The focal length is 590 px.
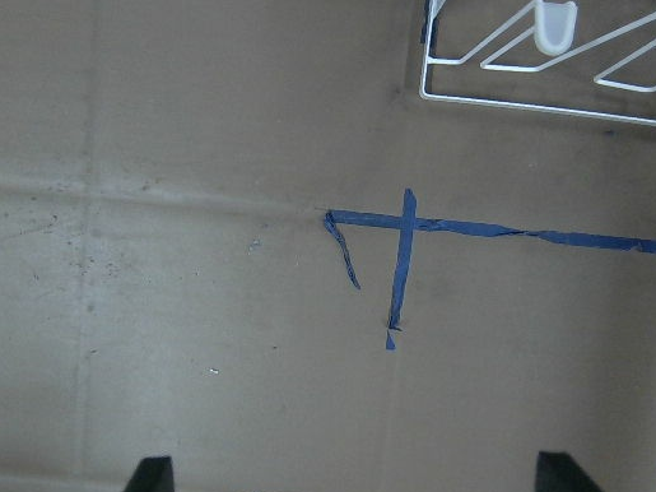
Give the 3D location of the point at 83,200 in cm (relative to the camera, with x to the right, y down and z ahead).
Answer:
(-19.2, -3.6, 45.8)

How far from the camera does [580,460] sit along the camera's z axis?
48.3 cm

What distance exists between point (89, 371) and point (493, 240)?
1.114 feet

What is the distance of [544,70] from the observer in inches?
17.67

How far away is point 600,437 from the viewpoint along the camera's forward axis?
0.481 metres

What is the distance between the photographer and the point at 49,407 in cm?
47.6

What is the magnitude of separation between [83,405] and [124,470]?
6.4cm

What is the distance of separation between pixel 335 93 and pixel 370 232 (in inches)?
4.31

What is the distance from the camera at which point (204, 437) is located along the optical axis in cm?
47.9

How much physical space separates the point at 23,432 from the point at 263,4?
0.394 m

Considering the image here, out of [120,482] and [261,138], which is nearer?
[261,138]

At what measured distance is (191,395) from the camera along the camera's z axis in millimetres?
475

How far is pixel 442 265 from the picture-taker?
1.526ft

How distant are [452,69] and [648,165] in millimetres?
168

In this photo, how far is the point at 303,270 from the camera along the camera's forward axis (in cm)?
46.5

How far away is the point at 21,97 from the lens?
1.474ft

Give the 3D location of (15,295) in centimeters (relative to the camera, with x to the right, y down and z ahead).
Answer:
(-25.0, 3.9, 46.5)

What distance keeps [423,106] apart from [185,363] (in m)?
0.276

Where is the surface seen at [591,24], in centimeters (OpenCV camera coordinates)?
(19.7, -16.5, 44.6)
